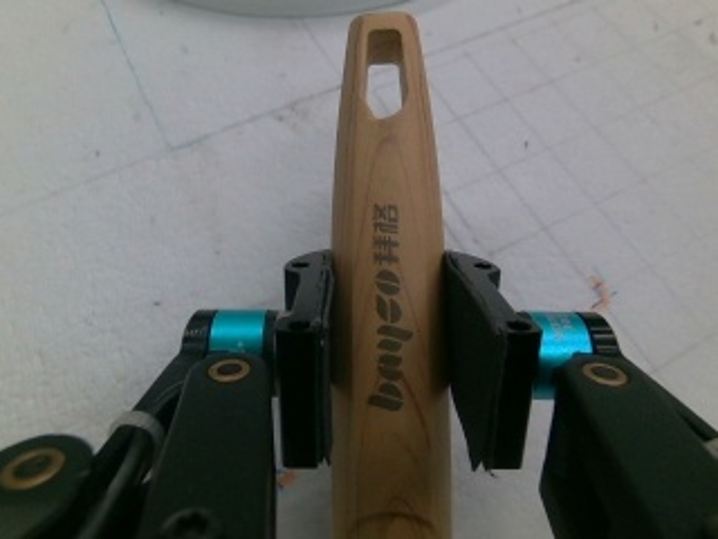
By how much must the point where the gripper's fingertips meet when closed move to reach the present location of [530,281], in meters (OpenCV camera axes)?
(0.044, -0.004, 0.027)

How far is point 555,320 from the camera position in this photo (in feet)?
0.277

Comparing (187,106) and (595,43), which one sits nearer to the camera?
(187,106)

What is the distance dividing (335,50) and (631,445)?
0.536 ft

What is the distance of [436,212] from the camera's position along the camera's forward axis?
102 mm

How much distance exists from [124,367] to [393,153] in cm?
8.8

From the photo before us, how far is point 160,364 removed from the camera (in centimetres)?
12.6

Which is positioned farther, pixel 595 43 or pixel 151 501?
pixel 595 43

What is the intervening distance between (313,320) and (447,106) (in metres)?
0.119

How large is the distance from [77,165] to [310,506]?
0.126 m

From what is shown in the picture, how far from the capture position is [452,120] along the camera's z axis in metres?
0.166

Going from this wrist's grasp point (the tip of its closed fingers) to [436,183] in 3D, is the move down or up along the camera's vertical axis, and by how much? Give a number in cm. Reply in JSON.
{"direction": "up", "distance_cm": 2.6}

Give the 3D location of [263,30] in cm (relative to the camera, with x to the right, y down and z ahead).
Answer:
(-3.6, -9.1, 18.2)

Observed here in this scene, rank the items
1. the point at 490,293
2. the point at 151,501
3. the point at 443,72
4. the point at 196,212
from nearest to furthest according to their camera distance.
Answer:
the point at 151,501 < the point at 490,293 < the point at 196,212 < the point at 443,72

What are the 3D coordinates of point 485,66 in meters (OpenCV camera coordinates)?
(0.046, -0.074, 0.178)

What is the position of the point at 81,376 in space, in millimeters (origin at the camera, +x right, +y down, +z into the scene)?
(-72, 28, 124)

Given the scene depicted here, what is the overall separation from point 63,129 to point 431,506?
0.526ft

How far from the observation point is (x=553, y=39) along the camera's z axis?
0.609 ft

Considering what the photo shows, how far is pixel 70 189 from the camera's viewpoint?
0.148 meters

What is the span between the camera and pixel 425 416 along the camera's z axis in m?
0.086

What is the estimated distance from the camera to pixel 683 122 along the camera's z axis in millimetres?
170

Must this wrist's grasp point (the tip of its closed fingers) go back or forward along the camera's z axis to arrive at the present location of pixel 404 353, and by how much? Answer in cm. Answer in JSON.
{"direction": "back", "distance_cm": 2.5}

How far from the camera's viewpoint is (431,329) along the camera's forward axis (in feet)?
0.301

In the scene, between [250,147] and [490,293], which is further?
[250,147]

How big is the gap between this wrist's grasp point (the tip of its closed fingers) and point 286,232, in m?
0.045

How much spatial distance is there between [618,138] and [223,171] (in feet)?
0.431

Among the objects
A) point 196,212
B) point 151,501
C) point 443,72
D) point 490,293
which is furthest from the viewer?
point 443,72
